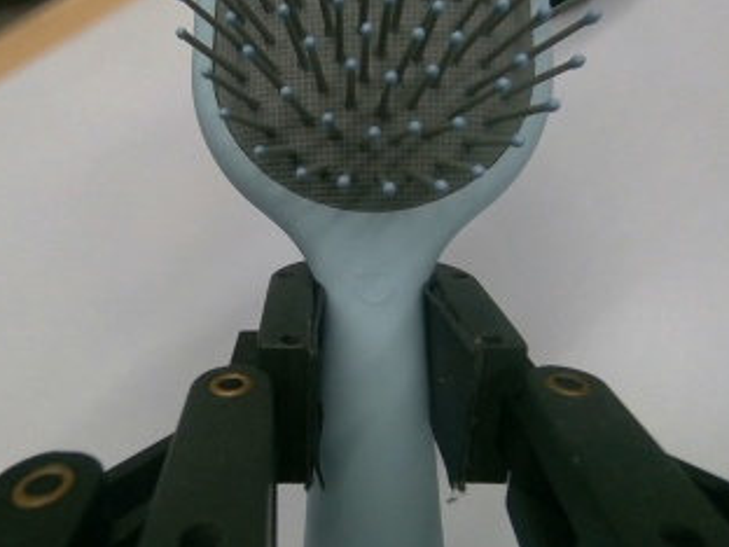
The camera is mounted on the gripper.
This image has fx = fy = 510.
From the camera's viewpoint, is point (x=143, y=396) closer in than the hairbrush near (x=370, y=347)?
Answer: No
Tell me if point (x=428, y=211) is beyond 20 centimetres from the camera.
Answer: No
